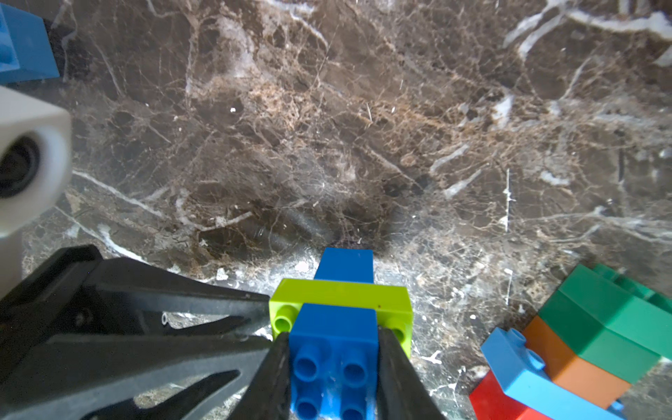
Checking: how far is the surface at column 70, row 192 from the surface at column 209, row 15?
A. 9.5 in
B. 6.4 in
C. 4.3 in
B
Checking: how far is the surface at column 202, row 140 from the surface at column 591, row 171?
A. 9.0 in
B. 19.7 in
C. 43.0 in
A
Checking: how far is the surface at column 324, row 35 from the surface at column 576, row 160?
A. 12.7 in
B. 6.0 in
B
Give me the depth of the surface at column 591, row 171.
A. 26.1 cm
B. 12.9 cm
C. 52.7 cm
B
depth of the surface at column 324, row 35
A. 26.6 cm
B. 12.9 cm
B
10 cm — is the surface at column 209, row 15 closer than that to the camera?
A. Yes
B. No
B
